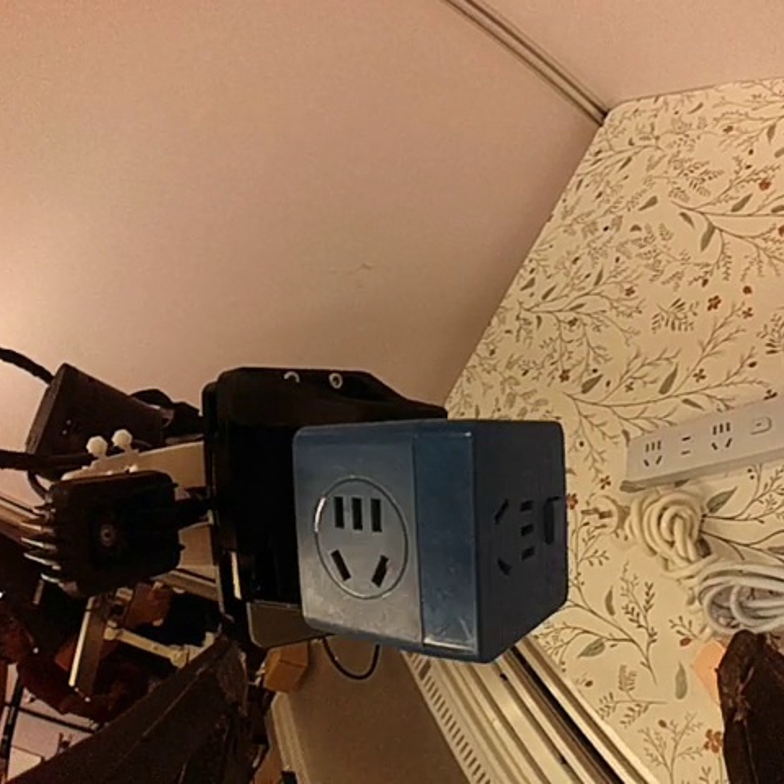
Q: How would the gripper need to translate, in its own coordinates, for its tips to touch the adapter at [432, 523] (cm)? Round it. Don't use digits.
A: one centimetre left; one centimetre up; four centimetres forward
